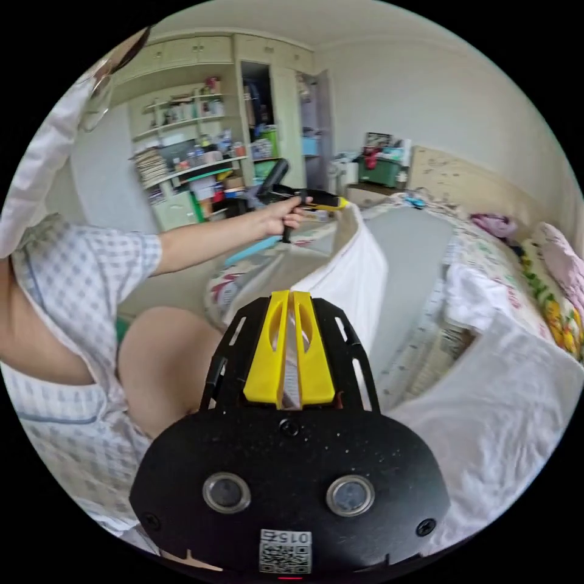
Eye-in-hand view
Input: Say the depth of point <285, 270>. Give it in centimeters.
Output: From the viewpoint of this photo, point <285, 270> is 50.0 centimeters away.
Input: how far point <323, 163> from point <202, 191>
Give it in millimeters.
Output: The vector from point <323, 163> to point <202, 191> has a length of 1722 millimeters.
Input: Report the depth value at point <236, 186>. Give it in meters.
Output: From the lens, point <236, 186> is about 1.686 meters away.
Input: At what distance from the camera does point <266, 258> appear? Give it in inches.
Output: Point <266, 258> has a depth from the camera of 22.2 inches.
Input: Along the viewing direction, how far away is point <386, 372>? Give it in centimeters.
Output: The depth of point <386, 372> is 26.7 centimeters.
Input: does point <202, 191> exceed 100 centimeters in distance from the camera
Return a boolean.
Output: true
